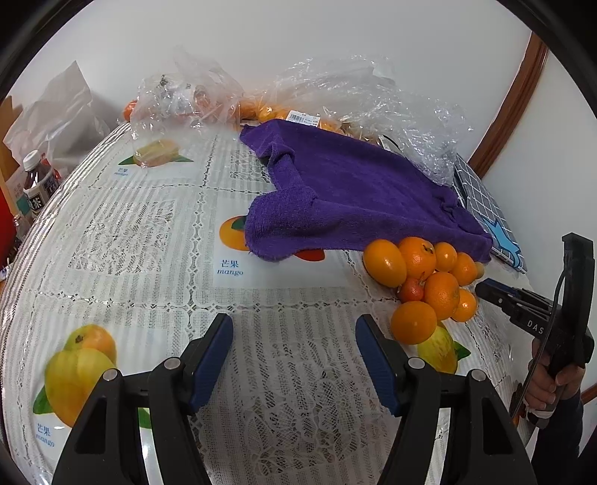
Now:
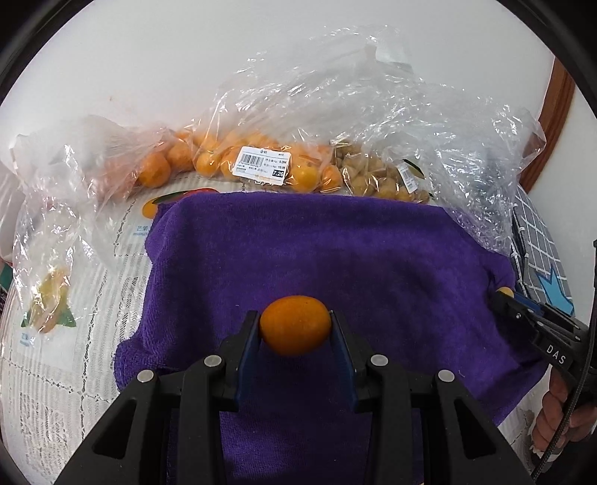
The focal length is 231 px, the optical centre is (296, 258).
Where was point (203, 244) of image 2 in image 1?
[286, 140]
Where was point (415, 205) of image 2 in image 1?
[389, 152]
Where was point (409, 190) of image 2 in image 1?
[386, 149]
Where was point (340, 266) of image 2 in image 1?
[351, 167]
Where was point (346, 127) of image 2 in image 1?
[348, 112]
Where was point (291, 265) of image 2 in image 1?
[328, 160]
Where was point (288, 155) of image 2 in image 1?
[318, 118]
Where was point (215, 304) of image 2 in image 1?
[296, 163]
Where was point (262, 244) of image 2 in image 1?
[312, 150]
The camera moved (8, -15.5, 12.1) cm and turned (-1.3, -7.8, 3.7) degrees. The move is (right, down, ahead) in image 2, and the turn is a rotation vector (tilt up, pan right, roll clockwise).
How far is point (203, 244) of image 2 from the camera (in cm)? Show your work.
Match in image 1: (286, 140)
Lens distortion: too large to triangulate
Depth ~ 15.6 cm
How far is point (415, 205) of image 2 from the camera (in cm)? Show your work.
Match in image 1: (389, 152)
Lens distortion: too large to triangulate
Depth ~ 20.4 cm
